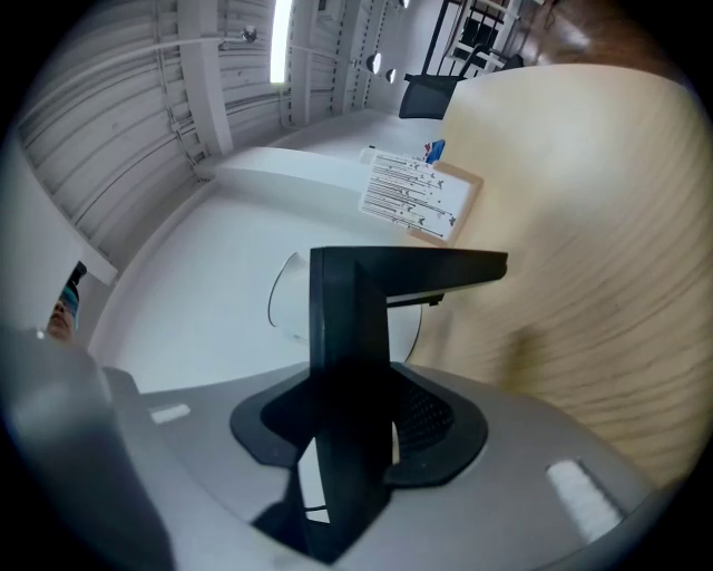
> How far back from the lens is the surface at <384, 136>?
The camera is 2338 mm from the surface at <384, 136>.
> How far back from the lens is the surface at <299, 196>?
The camera is 1258 mm from the surface at <299, 196>.
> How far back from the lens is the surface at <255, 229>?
The camera is 1088 mm from the surface at <255, 229>.
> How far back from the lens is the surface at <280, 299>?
The camera is 866 mm from the surface at <280, 299>.
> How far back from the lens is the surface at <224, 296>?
The camera is 830 mm from the surface at <224, 296>.
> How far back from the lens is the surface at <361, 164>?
The camera is 1232 mm from the surface at <361, 164>.
